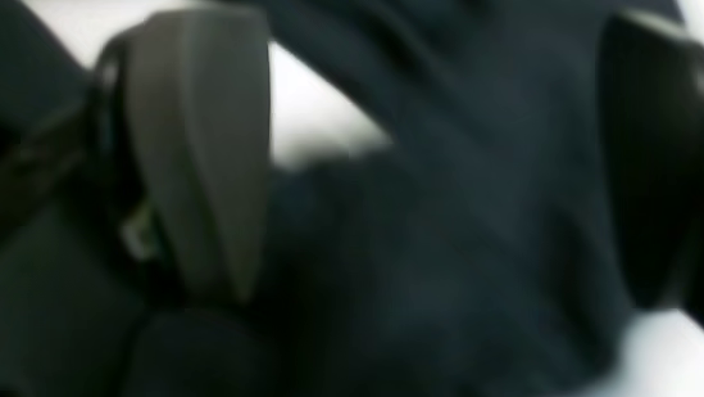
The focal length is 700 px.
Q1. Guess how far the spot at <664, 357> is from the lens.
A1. 182mm.

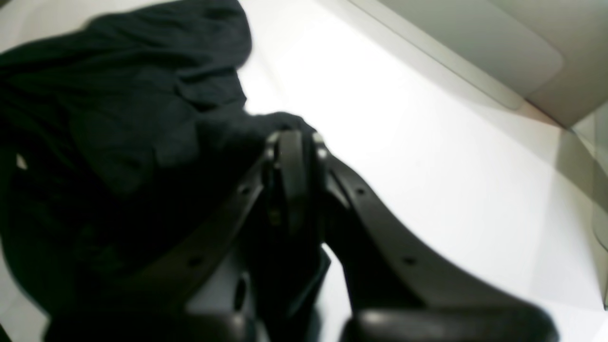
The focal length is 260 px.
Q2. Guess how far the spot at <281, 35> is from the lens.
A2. 436mm.

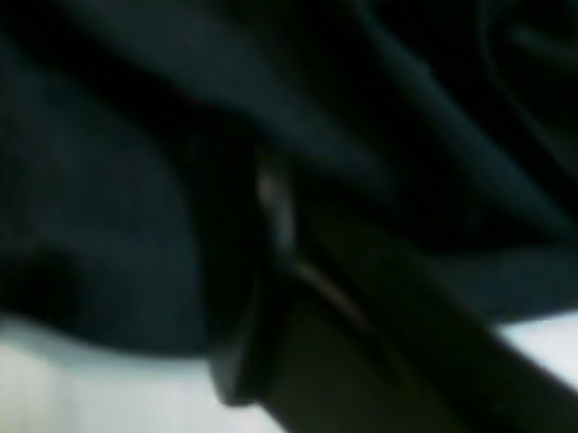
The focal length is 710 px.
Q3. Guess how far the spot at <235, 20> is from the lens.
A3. 158mm.

